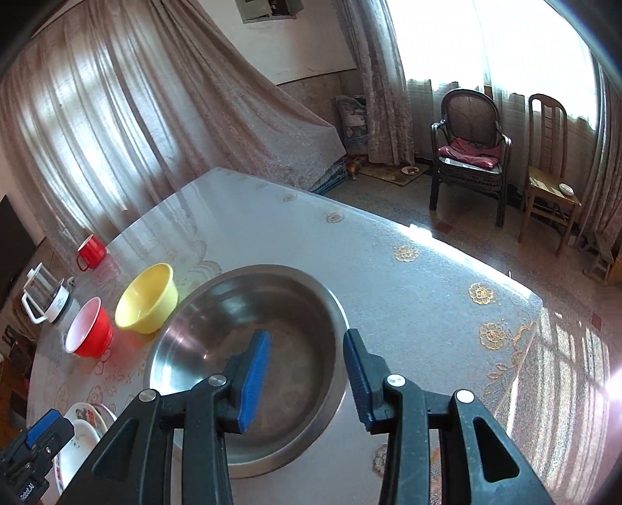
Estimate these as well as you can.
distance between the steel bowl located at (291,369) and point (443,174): 1618 millimetres
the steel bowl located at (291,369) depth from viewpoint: 191 millimetres
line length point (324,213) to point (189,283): 231 millimetres
